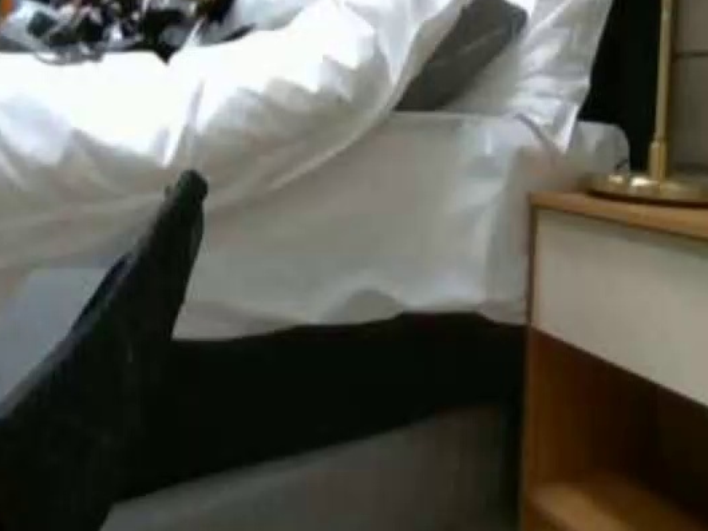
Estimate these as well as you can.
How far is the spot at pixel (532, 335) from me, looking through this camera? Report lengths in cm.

99.4

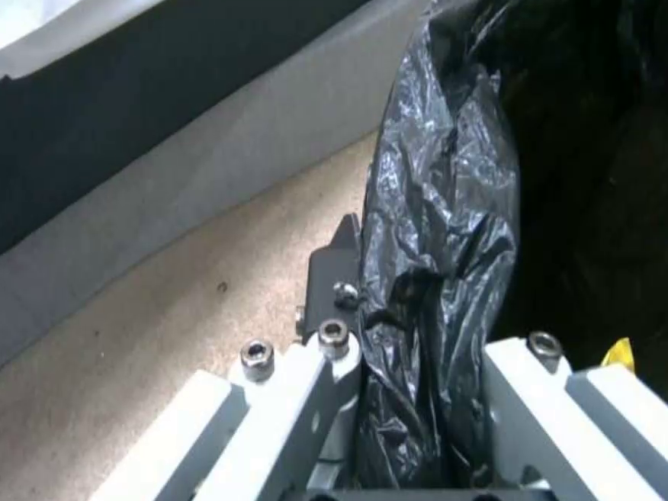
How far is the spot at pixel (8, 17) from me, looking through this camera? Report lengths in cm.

29.9

